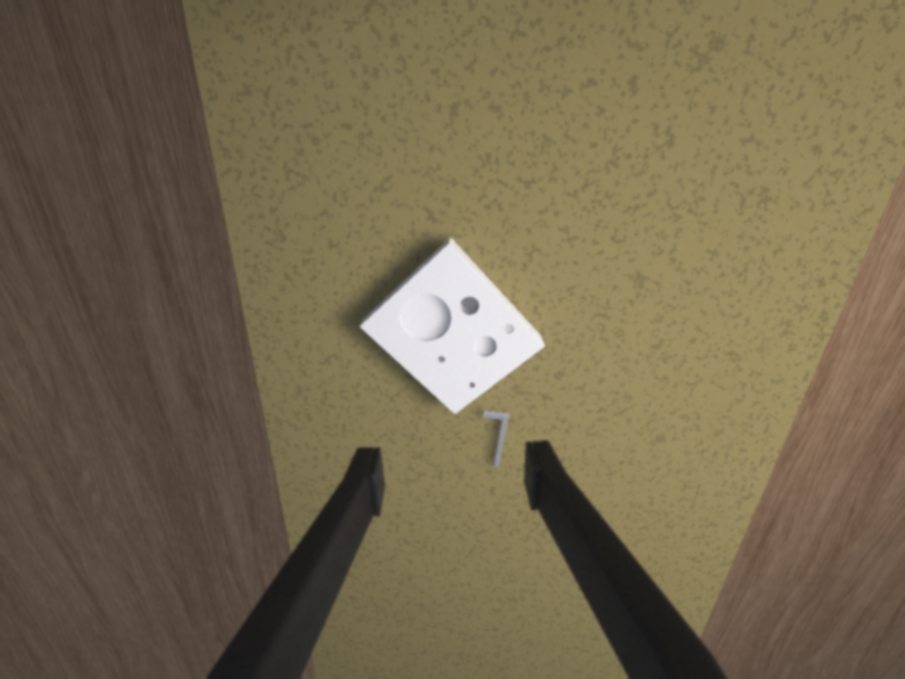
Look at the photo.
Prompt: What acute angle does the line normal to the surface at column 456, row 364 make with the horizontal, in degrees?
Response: roughly 90 deg

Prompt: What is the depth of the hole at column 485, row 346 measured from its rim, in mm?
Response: roughly 7 mm

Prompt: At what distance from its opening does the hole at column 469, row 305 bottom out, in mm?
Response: roughly 17 mm

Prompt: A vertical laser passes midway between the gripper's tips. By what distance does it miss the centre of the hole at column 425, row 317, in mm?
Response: roughly 43 mm

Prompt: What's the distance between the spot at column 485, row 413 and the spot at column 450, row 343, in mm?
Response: roughly 100 mm

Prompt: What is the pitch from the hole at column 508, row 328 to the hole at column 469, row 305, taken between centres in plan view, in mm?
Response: roughly 43 mm

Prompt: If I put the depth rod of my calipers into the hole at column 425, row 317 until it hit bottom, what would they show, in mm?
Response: roughly 7 mm

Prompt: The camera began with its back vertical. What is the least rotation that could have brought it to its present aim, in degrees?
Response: roughly 65 deg

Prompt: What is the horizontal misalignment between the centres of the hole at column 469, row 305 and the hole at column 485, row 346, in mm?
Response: roughly 44 mm

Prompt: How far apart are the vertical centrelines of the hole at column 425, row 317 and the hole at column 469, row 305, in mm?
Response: roughly 42 mm

